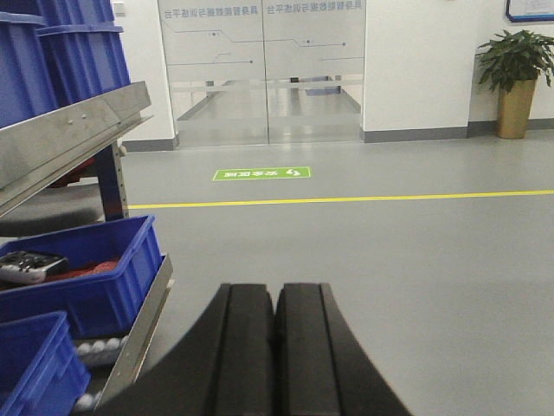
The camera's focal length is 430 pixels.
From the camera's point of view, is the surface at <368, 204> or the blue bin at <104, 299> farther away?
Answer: The surface at <368, 204> is more distant.
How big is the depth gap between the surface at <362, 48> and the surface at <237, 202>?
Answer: Close to 1.10 metres.
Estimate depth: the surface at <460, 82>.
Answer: I'd say 3.92 metres.
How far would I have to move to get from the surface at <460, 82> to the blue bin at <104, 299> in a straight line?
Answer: 3.81 metres or so.
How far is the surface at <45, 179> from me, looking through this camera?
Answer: It's roughly 0.66 metres from the lens.
